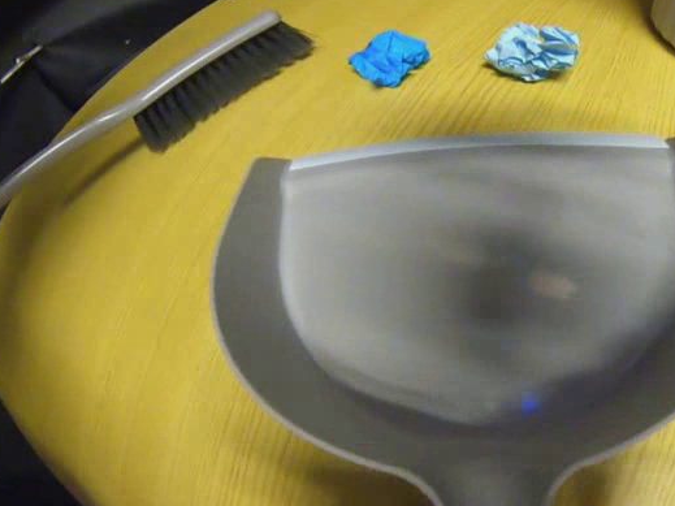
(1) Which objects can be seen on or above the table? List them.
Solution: dustpan, brush, two crumpled blue pieces
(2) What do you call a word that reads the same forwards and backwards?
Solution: a palindrome
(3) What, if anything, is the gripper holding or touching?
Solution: No gripper fingers are visible, so it can't be told whether it is holding anything.
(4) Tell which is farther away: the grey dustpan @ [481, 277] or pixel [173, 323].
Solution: Pixel [173, 323] is deeper.
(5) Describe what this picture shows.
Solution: A grey dustpan is in the foreground over a yellowish wooden table, with a dark-bristled brush and two crumpled blue pieces beyond it.
